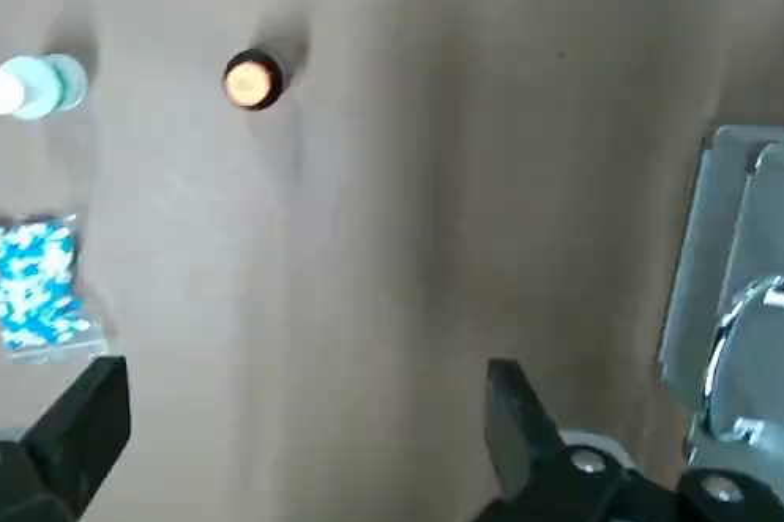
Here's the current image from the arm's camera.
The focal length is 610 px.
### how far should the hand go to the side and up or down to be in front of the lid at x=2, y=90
Left: 23.0 cm and up: 7.2 cm

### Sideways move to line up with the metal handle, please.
Right: 26.1 cm

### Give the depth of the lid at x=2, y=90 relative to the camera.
41.6 cm

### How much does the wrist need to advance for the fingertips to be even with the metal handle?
20.6 cm

